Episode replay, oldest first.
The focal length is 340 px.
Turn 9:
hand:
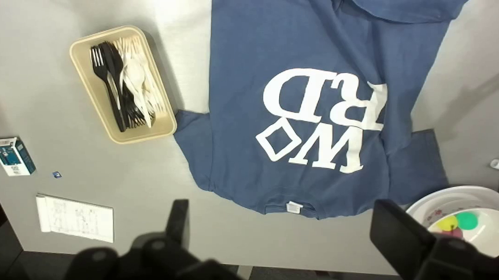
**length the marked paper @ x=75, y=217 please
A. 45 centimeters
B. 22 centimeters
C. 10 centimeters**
B

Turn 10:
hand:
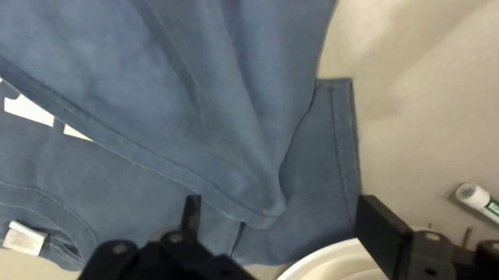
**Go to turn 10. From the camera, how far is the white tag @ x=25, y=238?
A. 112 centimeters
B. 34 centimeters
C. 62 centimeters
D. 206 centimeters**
B

